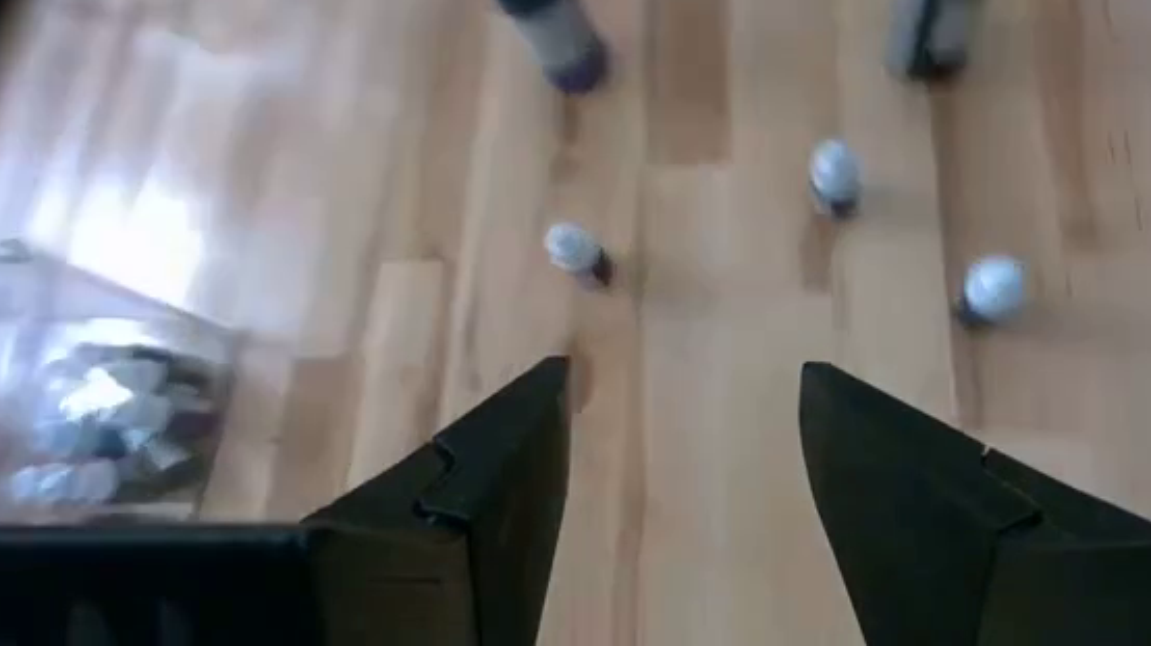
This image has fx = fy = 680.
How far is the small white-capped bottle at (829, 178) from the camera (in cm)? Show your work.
Physical span ≈ 1.9 cm
Opposite edges: (809, 178), (861, 178)
Span in pixels = 861 - 809 = 52 px
Distance = focal length * physical span / span in pixels = 680 * 1.9 / 52 = 24.8 cm
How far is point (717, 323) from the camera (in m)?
0.292
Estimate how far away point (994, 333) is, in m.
0.261
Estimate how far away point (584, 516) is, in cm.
28.1
